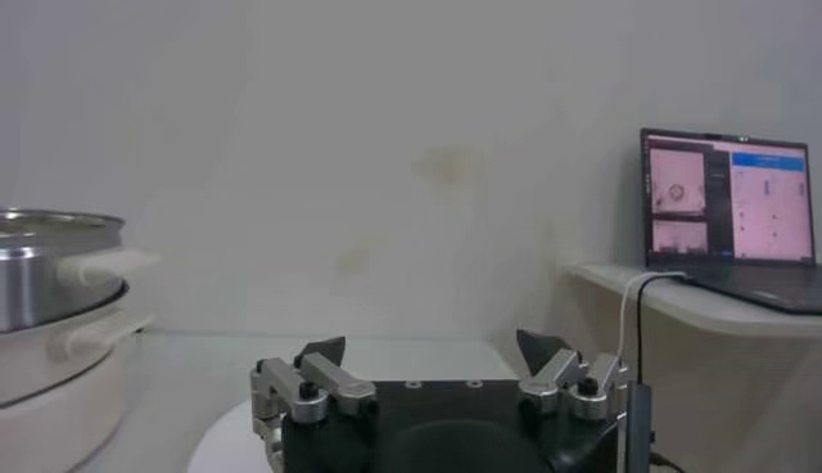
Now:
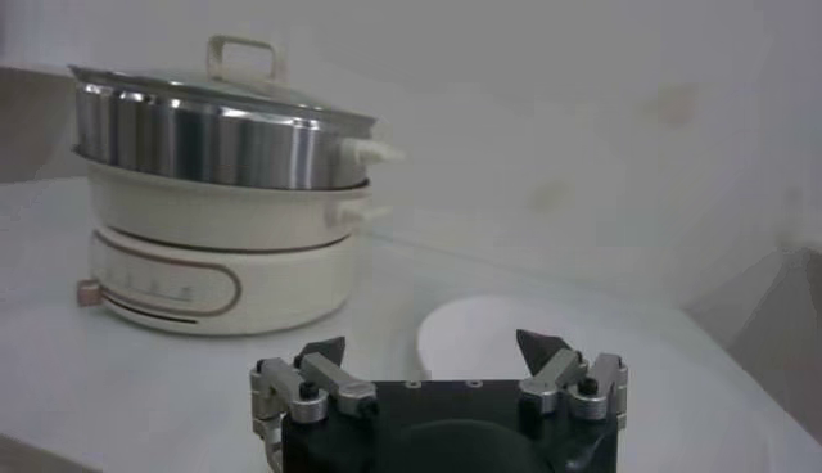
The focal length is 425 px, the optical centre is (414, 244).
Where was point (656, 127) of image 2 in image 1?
[434, 187]
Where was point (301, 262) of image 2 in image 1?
[25, 413]
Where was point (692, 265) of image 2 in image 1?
[488, 301]
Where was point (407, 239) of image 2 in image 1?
[217, 327]
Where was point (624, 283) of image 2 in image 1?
[437, 329]
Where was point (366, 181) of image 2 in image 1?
[121, 291]
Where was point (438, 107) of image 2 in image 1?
[228, 188]
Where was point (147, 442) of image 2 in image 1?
out of view
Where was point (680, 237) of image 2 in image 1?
[473, 279]
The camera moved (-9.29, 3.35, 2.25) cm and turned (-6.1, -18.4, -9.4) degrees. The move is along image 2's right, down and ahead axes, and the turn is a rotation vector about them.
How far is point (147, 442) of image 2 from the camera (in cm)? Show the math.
Same point in image 1: out of view, so can't triangulate
Depth ≈ 27.4 cm
